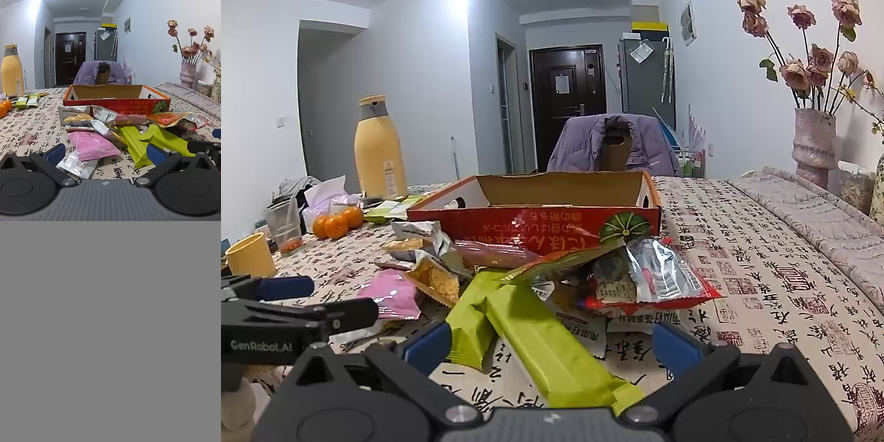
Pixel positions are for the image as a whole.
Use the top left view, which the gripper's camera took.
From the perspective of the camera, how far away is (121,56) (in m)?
2.794

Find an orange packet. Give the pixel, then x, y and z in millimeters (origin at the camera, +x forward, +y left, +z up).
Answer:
[167, 119], at (249, -119, -19)

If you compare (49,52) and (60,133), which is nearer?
(60,133)

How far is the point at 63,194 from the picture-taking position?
4.6cm

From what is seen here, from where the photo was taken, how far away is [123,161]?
22.3 cm

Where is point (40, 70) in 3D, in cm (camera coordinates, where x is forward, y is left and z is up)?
(284.7, 181.6, 106.4)

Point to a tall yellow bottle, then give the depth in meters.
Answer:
(12, 71), 0.500 meters

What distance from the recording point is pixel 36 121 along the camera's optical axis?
0.349m

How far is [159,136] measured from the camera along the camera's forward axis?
234 mm

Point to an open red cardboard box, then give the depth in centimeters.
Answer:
(117, 103), 35.0 centimeters

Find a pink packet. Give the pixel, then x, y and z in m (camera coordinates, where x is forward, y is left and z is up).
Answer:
(93, 146), at (0.207, 0.029, -0.060)

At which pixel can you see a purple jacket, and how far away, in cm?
(88, 72), 135.4 cm

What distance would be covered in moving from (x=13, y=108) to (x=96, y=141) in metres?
0.463

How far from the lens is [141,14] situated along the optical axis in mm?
1581

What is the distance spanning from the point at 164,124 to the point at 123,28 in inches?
114.75

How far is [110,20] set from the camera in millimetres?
3237

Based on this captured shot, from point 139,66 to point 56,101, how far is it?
5.709ft

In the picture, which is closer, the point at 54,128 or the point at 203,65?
the point at 54,128

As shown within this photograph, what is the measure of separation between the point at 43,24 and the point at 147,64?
2.998 m

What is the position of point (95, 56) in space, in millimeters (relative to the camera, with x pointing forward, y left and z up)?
(3133, 383, 1410)

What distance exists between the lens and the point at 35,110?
42.6 centimetres

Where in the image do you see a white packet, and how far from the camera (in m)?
(77, 164), 0.182 m

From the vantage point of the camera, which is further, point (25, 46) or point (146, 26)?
point (25, 46)
